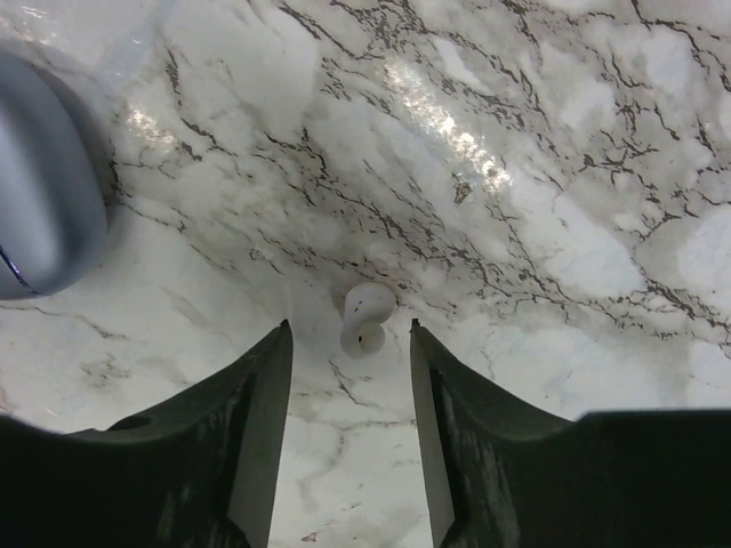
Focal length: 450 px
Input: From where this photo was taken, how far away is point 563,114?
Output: 13.8 centimeters.
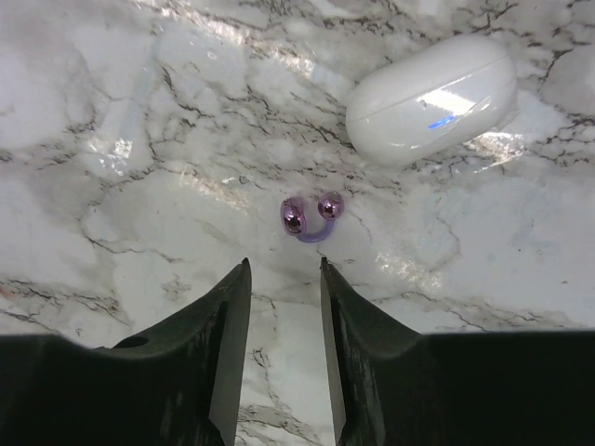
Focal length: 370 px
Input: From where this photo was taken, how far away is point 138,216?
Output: 18.9 centimeters.
